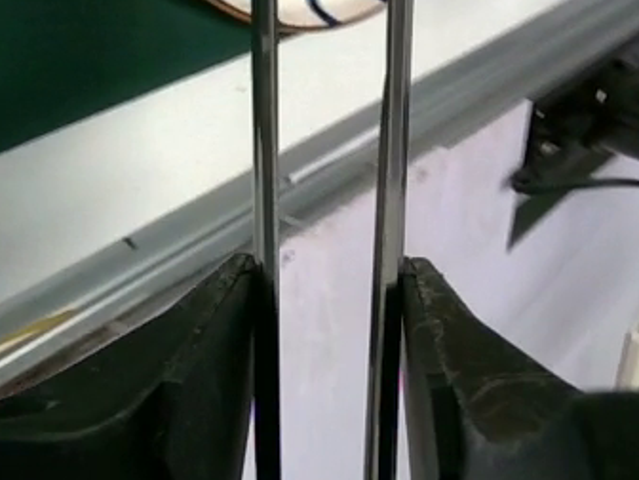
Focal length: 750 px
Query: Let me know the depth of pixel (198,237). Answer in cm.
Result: Close to 30.4 centimetres.
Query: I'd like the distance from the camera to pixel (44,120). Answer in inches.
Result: 8.8 inches, roughly.
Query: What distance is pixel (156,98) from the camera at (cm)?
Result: The depth is 25.8 centimetres.
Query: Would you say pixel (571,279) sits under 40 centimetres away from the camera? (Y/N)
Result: N
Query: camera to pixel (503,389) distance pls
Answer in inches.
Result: Somewhere near 3.2 inches.
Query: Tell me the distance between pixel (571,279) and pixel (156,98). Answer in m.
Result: 0.505 metres
